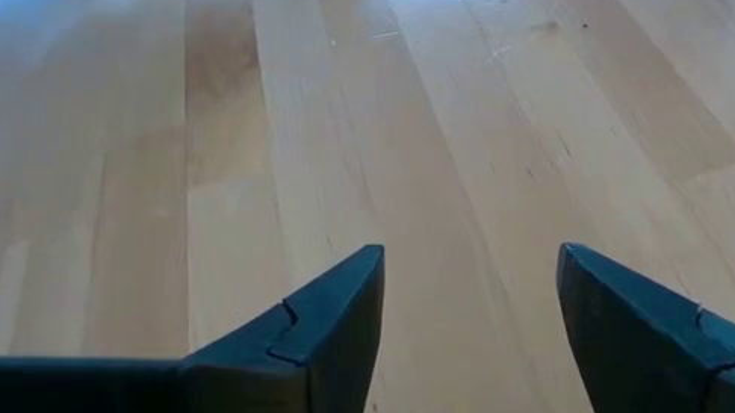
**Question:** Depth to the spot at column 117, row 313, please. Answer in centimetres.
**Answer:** 24.4 cm

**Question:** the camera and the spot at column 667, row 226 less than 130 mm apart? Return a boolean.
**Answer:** false

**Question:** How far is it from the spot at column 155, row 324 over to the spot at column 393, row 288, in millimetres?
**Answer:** 112 mm

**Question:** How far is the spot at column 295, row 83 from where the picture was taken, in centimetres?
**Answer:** 30.9 cm

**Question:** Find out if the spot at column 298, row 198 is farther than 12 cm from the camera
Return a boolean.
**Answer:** true

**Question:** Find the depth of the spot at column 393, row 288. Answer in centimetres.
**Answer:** 22.8 cm

